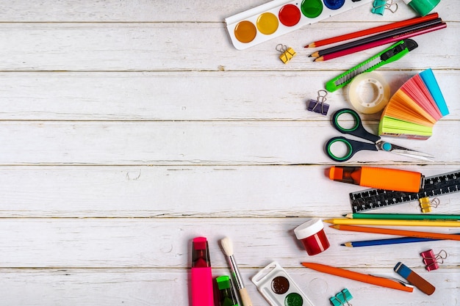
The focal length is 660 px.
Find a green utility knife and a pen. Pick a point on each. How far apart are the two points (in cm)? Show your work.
Green utility knife: at (372, 63), depth ≈ 83.6 cm
Pen: at (359, 276), depth ≈ 82.1 cm
Gap across the image ≈ 26.9 cm
Depth gap = 83.6 − 82.1 = 1.5 cm
Total distance = √(gap across the image² + depth gap²) = √(26.9² + 1.5²) = 26.9 cm
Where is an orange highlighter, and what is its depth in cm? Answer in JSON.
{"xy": [378, 177], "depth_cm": 81.4}
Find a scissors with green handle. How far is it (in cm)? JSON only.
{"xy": [367, 136], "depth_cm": 83.2}
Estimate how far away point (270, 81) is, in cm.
84.6
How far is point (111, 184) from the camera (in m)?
0.84
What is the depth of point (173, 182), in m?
0.84
